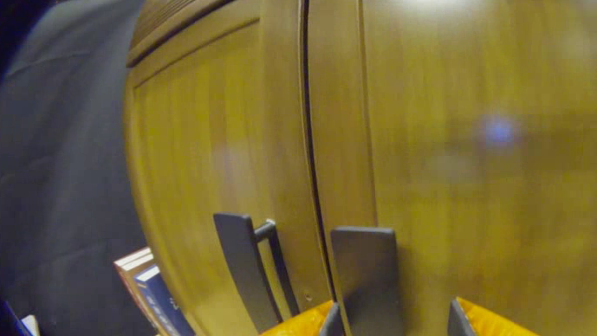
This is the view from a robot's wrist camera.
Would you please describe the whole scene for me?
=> A glossy, yellowish-brown wooden cabinet with two closed doors and dark handles fills most of the view. To its left are a dark, cloth-like surface and a few book-like items, one of them dark blue. Two orange and dark gripper fingers reach in from the bottom edge.
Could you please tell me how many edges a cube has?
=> A cube has twelve edges.
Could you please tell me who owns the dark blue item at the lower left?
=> The photo can't show that.
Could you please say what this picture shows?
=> It shows a close view of a closed wooden cabinet with two doors and dark handles, with the orange-tipped fingers of a gripper at the bottom edge.
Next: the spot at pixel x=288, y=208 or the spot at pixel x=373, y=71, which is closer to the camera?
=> the spot at pixel x=373, y=71
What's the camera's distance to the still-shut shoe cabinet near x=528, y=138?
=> 9.6cm
